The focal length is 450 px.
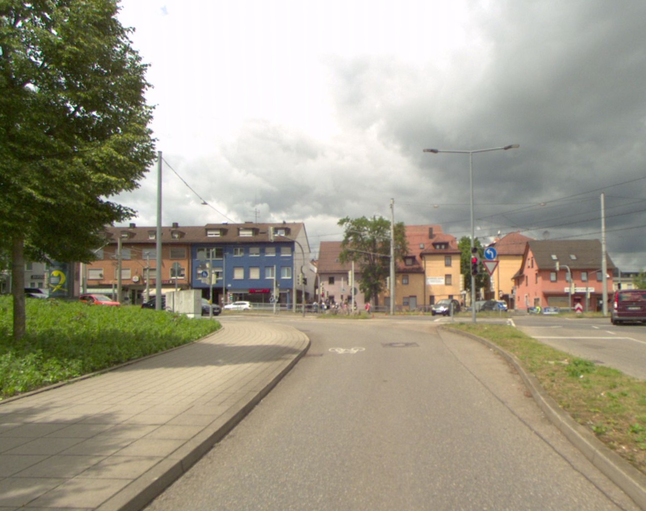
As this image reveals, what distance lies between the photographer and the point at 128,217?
39.8 ft

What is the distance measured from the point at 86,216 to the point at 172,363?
371cm

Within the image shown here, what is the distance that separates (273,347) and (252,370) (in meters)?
4.05

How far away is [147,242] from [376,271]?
107 feet

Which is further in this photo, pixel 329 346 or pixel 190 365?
pixel 329 346

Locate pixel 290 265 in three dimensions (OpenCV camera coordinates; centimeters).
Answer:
(-407, 170, 6479)

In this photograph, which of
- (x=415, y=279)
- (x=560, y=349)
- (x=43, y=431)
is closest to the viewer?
(x=43, y=431)

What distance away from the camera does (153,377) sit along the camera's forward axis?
30.6ft

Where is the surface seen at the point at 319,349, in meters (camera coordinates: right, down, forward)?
(-0.03, 2.99, 14.18)

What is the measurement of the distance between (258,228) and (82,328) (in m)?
54.6

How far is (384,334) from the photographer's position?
725 inches

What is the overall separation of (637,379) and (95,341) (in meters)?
12.9

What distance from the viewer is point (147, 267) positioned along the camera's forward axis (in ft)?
223

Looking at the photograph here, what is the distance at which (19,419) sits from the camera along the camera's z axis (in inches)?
245

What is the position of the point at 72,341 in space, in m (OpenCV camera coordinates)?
(-5.84, 2.11, 11.63)

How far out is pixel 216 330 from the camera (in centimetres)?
1821

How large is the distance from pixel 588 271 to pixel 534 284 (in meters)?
7.53

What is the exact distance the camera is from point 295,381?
9080 millimetres

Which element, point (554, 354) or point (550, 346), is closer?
point (554, 354)

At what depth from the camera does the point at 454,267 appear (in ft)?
201

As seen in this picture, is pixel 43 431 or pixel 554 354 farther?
pixel 554 354

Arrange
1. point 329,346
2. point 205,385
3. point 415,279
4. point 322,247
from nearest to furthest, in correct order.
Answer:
point 205,385 < point 329,346 < point 415,279 < point 322,247

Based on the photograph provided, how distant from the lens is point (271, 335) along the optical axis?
1818 centimetres
